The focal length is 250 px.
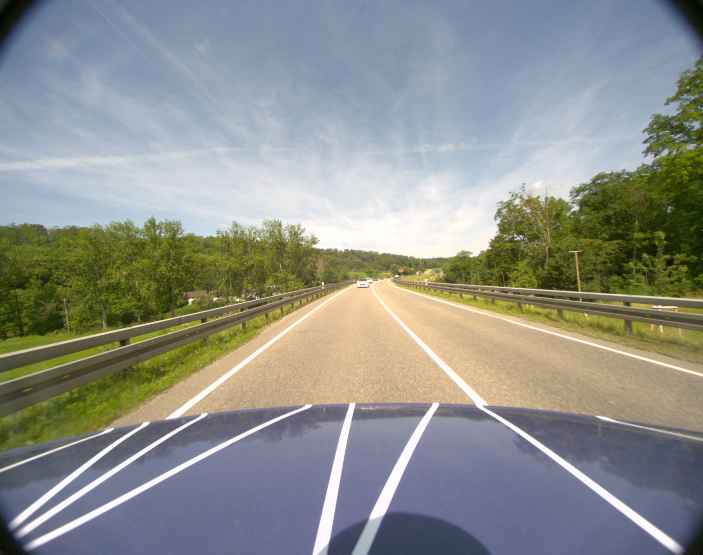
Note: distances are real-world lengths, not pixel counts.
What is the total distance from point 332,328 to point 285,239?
5628 cm

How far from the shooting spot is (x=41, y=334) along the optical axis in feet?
177

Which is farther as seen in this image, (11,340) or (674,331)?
(11,340)

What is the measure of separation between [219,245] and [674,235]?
77.7m

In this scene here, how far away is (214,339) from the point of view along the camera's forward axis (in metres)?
5.64

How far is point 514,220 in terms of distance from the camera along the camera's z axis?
3777 cm

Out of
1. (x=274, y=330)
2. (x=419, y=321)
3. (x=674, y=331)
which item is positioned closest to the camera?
(x=674, y=331)

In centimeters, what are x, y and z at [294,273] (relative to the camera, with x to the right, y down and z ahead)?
(-1509, -189, 6388)

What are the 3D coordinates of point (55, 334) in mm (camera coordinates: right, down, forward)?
(-64018, 11756, 53185)

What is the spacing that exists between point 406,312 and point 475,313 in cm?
290

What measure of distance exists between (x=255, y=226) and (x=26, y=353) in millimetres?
44015

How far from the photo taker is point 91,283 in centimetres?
5330

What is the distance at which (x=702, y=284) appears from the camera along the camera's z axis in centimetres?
2195

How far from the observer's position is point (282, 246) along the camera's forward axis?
6187 centimetres

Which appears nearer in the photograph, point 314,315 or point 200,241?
point 314,315

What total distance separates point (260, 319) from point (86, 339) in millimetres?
59423

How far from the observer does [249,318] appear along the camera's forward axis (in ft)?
24.9

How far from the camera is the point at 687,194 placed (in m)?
31.0

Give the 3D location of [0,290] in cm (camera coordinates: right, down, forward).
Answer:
(-7390, 213, 5183)

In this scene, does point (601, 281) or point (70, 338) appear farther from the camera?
point (70, 338)

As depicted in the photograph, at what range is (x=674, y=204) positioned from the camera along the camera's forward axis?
32.4m

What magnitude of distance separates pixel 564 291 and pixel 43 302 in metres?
103

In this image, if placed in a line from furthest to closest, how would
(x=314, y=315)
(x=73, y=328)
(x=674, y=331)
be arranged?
(x=73, y=328), (x=314, y=315), (x=674, y=331)
